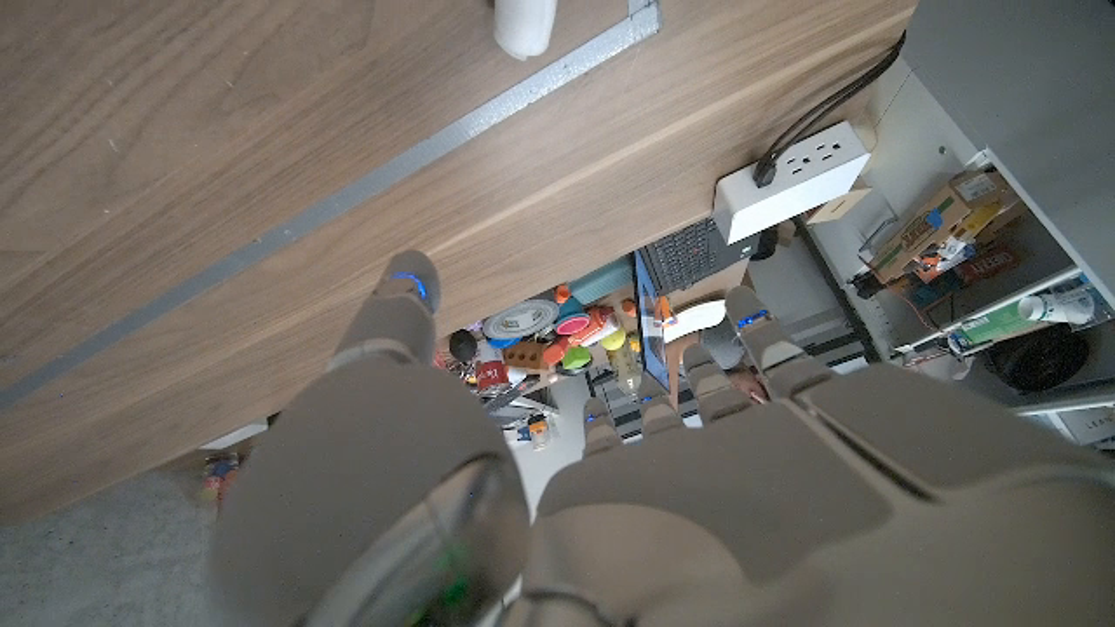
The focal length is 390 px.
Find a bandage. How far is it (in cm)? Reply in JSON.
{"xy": [525, 26], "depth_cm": 20.7}
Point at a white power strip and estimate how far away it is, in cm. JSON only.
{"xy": [793, 175], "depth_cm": 40.7}
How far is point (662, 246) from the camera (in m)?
0.667
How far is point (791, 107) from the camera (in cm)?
36.8
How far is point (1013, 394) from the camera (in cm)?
147.7
